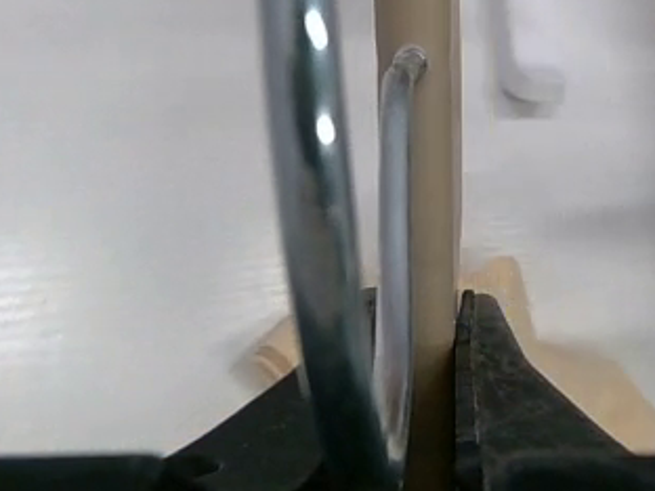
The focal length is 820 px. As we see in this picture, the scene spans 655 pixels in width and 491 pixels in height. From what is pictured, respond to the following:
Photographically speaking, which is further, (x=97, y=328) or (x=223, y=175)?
(x=223, y=175)

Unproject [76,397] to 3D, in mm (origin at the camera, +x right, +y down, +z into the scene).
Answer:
(-102, 62, 361)

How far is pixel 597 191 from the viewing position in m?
0.462

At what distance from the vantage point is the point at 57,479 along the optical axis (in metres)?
0.037

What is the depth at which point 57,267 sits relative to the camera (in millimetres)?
369

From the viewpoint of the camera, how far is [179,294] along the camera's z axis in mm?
382

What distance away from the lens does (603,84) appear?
47.8 centimetres

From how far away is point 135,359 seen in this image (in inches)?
14.62

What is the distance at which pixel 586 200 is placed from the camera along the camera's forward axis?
1.507 ft

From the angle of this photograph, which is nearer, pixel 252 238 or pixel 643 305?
pixel 252 238

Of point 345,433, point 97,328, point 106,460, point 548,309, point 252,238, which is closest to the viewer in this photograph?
point 106,460

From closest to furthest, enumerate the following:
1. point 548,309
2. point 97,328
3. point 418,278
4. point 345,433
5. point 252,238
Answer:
point 345,433, point 418,278, point 97,328, point 252,238, point 548,309

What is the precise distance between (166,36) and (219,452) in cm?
34.7

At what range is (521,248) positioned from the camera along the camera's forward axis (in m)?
0.441

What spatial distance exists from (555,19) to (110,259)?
286mm

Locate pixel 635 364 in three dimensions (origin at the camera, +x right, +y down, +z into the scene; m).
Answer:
(0.175, 0.068, 0.450)

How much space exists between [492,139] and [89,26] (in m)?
0.210

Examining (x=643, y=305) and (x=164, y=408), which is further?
(x=643, y=305)

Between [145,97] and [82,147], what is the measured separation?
0.120 ft

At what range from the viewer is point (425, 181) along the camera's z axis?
11.0 cm

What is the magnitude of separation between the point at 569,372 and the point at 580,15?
21.6 cm

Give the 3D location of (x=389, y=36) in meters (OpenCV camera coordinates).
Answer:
(0.008, -0.028, 0.109)

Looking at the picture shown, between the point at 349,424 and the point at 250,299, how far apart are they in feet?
1.044
